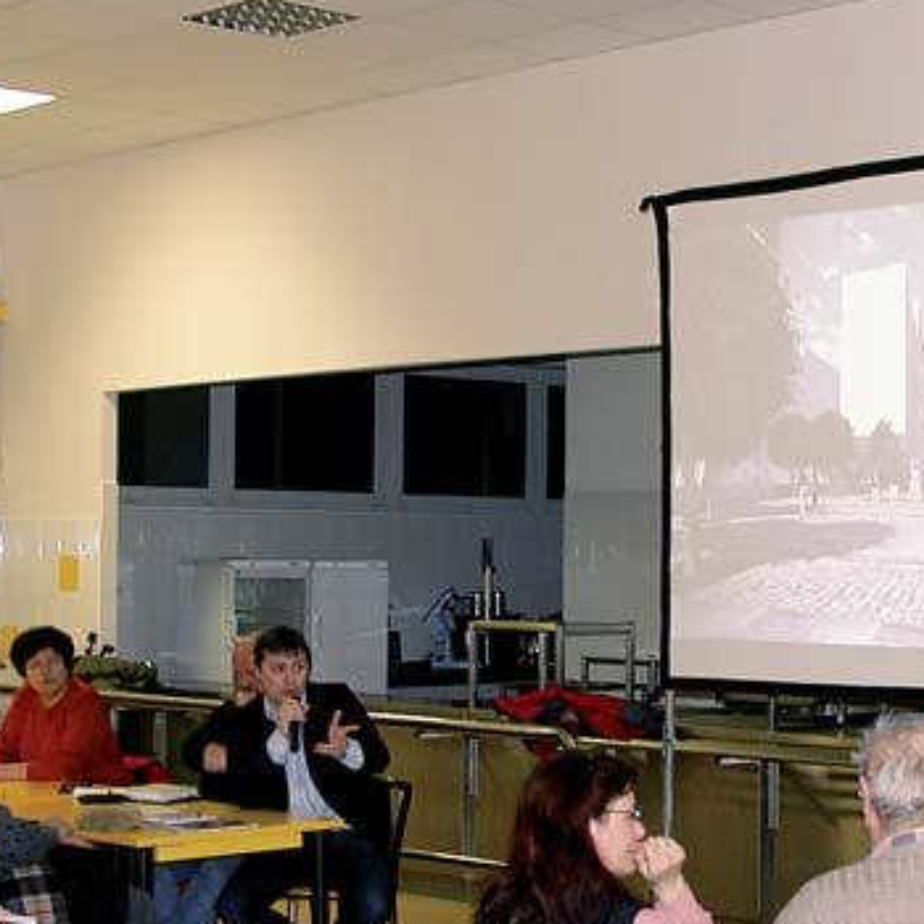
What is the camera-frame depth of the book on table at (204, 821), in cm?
639.1
